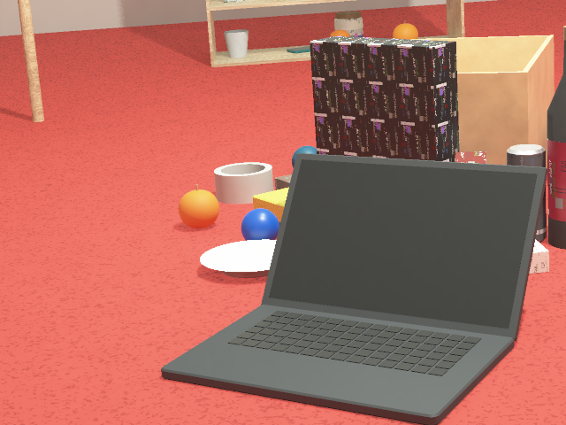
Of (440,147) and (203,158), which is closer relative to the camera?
(440,147)

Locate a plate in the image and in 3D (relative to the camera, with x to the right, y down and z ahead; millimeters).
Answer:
(241,258), at (-58, 66, 1715)

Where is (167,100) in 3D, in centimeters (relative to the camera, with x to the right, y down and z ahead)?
(-29.3, -28.4, 308.1)

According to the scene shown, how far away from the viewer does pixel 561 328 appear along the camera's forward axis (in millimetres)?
1388

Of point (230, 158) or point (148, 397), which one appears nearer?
point (148, 397)

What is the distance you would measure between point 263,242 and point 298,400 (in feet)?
1.740

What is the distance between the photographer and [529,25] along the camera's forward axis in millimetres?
4035

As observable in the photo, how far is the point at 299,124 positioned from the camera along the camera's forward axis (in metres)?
2.659

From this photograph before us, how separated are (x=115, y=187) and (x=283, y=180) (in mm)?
347

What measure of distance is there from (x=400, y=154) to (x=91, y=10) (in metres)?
3.379

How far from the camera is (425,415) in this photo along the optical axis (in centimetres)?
116.3

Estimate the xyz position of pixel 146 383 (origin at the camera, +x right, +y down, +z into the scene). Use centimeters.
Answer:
(-14.8, 18.5, 131.3)

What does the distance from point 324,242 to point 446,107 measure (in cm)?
27.6

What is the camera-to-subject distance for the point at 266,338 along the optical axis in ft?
4.546

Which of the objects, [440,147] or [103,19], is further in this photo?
[103,19]

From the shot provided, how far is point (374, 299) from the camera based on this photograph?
143.1 centimetres

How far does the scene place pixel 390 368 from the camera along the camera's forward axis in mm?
1277

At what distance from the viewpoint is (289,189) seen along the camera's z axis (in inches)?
60.54
